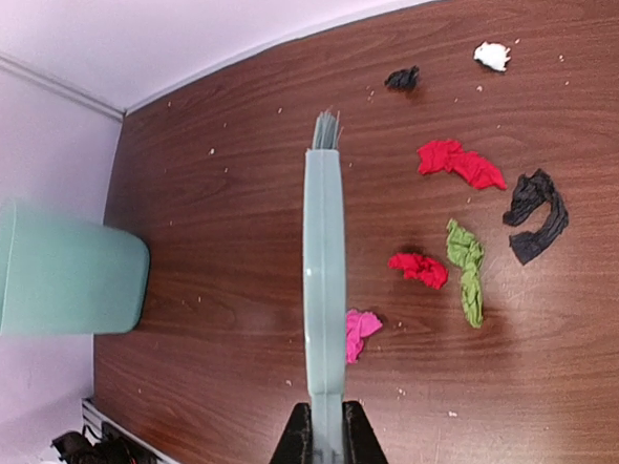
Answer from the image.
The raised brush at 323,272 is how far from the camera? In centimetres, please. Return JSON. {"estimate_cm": 8.0}
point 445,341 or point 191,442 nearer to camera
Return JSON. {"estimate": "point 445,341"}
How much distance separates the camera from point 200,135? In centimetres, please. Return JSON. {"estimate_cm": 58.9}
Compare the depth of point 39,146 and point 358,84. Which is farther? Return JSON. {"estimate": "point 39,146"}
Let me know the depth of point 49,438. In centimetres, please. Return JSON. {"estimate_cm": 58.4}
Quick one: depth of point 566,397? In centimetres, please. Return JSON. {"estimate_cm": 25.6}
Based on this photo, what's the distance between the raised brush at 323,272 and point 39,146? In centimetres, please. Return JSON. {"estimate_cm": 85.3}
